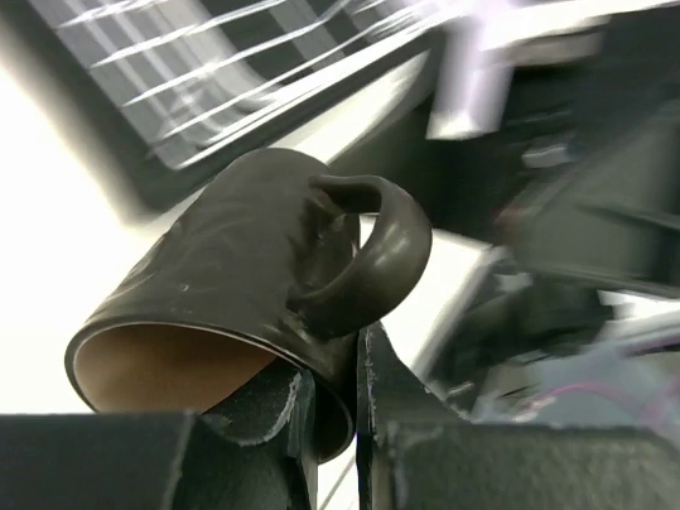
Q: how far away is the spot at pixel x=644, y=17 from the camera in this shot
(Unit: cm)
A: Its depth is about 17.1 centimeters.
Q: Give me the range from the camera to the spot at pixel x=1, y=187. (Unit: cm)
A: Looks like 30.6 centimeters.
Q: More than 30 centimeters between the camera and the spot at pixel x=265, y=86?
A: yes
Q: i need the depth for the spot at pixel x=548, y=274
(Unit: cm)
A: It's roughly 12.5 centimeters from the lens.
